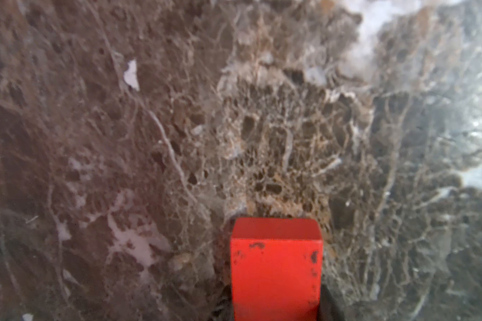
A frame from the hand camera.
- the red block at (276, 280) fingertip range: 2.2 centimetres.
